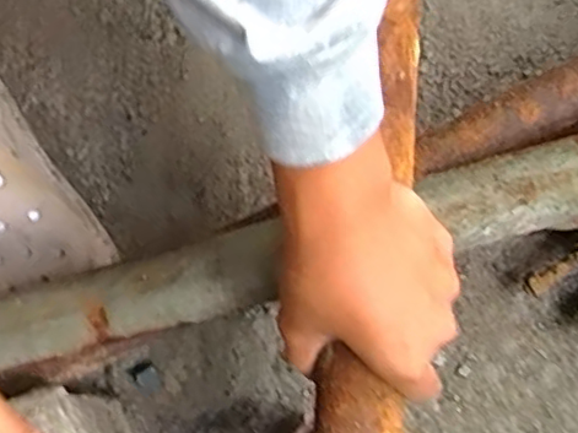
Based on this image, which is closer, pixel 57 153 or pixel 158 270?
pixel 158 270

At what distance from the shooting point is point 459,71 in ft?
1.818

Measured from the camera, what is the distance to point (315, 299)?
32.1 centimetres

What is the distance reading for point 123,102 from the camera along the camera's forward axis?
569mm

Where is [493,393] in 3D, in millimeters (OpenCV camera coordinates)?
(148, 128, 508)

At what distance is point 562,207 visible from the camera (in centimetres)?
40.1

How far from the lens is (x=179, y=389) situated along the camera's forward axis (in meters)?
0.527

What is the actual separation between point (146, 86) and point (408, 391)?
1.093 ft

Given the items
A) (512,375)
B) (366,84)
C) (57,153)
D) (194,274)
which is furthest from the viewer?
(57,153)

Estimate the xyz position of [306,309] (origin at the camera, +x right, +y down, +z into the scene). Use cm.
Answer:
(0.8, 4.3, 33.0)

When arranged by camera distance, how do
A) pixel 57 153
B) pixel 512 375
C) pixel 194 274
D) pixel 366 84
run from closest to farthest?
pixel 366 84, pixel 194 274, pixel 512 375, pixel 57 153

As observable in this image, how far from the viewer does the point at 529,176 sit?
1.313ft

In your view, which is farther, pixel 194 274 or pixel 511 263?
pixel 511 263

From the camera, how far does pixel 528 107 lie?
442 mm

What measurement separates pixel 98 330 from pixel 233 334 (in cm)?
12.9

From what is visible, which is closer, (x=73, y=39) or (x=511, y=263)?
(x=511, y=263)

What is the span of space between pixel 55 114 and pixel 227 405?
0.261m

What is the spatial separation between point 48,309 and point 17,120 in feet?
0.625

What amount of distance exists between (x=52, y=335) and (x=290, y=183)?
0.206 metres

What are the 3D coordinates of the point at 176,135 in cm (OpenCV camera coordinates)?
(-8.7, -6.3, 56.3)

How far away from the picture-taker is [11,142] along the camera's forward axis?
52.7cm

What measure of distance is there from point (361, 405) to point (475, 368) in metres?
0.187

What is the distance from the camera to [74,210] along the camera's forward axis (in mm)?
529
